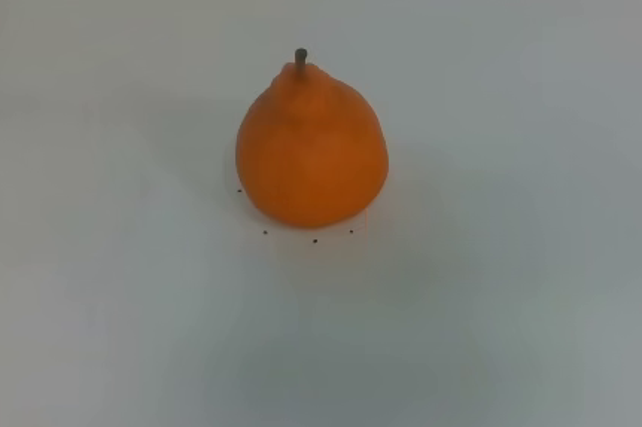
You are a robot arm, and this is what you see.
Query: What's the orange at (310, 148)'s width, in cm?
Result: 8.0
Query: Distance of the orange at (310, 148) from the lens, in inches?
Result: 17.7
